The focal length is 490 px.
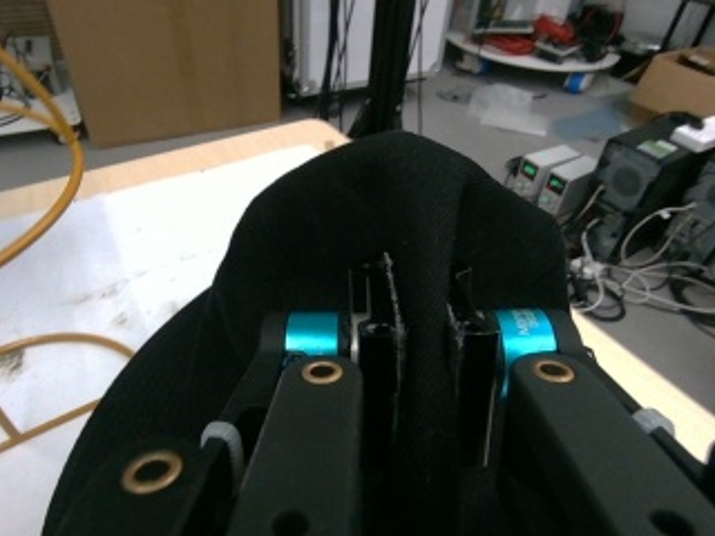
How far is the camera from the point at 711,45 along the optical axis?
2.575 meters

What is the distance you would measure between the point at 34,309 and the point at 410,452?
1.240 feet

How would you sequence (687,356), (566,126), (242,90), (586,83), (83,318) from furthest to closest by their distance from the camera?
1. (586,83)
2. (566,126)
3. (242,90)
4. (687,356)
5. (83,318)

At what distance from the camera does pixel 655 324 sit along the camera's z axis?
4.302ft

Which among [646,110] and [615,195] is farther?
[646,110]

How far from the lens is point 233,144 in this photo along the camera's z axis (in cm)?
61.0

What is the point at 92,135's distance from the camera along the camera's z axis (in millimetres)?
1760

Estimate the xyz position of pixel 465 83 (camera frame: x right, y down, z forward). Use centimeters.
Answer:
(57.2, -97.5, 256.4)

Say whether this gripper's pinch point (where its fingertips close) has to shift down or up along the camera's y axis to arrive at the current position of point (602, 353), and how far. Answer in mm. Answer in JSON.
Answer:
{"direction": "down", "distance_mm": 62}

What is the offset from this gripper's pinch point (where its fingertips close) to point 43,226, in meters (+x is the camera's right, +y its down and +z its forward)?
(-0.114, -0.020, 0.050)

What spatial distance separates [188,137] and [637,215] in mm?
1603

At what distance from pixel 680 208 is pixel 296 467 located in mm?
1588

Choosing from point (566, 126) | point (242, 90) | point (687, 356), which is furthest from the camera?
point (566, 126)

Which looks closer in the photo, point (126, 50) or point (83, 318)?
point (83, 318)

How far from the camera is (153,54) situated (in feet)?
5.533

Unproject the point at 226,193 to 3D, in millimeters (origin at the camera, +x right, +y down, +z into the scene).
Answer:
(-134, -77, 496)

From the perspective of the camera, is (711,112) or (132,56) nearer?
(132,56)

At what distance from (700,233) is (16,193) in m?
1.619

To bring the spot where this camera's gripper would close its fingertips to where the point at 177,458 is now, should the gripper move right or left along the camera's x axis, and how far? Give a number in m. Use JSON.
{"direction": "left", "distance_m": 0.029}

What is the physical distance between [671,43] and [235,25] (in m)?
2.396

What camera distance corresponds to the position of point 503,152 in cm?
201.8

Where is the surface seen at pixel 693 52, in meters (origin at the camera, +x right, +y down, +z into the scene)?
(1.601, -1.027, 2.301)

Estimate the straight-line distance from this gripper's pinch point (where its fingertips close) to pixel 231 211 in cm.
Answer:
39.0

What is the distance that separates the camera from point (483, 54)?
8.326 feet

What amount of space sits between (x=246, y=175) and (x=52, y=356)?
26.8cm

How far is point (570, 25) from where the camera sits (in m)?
2.622

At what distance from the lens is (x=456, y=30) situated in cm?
270.0
